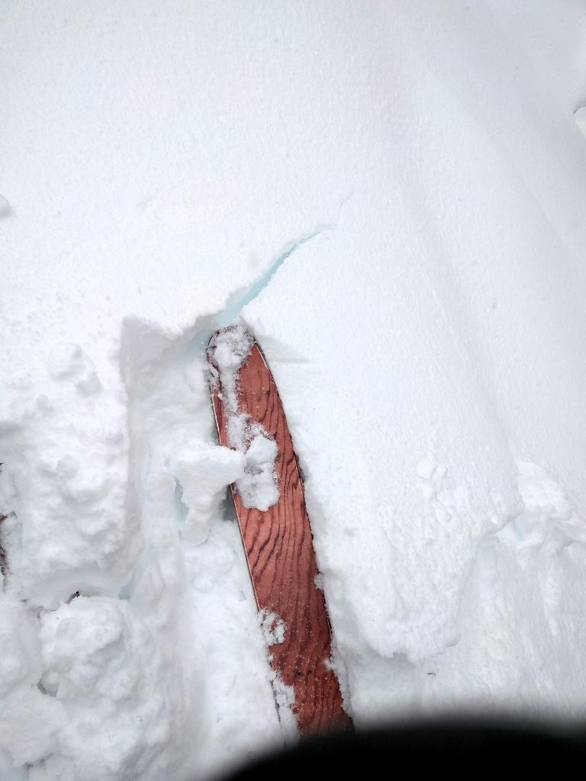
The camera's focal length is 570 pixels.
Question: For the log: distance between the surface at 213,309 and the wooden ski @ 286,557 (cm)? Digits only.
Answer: 38.4

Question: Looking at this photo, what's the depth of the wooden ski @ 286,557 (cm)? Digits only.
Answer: 84.2

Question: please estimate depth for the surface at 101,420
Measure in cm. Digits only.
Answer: 73.6

